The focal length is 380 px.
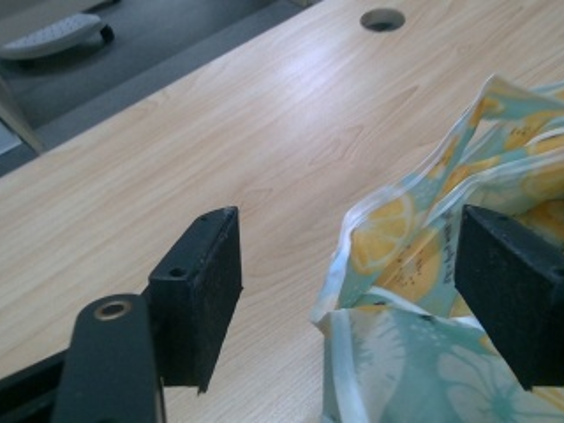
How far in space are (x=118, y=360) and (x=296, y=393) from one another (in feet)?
0.611

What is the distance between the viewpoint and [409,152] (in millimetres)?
305

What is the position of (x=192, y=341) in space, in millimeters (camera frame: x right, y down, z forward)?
(-16, 24, 72)

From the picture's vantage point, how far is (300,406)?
0.706 ft

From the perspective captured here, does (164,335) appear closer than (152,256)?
Yes

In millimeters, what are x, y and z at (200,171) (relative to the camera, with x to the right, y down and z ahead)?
(-69, -34, 330)

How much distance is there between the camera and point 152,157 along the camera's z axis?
0.349m

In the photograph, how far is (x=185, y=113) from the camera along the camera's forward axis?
377 mm

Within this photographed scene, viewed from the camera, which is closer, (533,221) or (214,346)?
(214,346)

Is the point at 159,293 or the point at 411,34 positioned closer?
the point at 159,293

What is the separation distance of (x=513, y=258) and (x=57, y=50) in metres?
1.851

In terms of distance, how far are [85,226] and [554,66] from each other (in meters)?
0.434

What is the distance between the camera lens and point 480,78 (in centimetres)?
34.0

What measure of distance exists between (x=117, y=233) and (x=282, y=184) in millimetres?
135

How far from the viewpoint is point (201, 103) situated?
383mm

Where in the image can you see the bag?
(427,256)

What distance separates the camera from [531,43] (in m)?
0.356

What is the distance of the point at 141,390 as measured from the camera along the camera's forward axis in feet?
0.165
